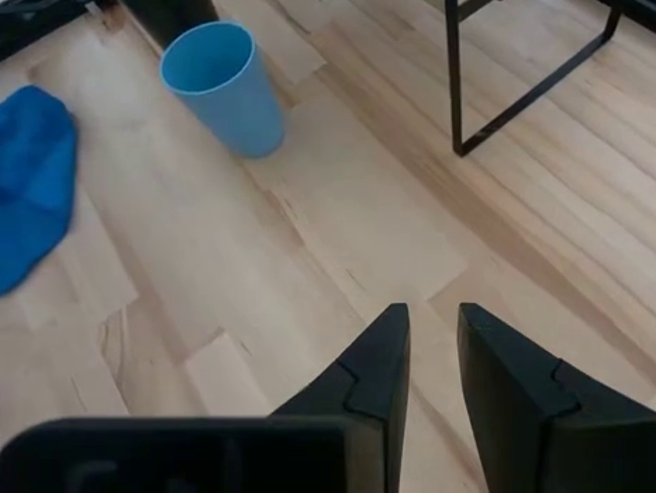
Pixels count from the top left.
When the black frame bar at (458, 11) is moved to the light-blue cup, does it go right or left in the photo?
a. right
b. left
b. left

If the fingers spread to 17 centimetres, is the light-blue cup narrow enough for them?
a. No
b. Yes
b. Yes

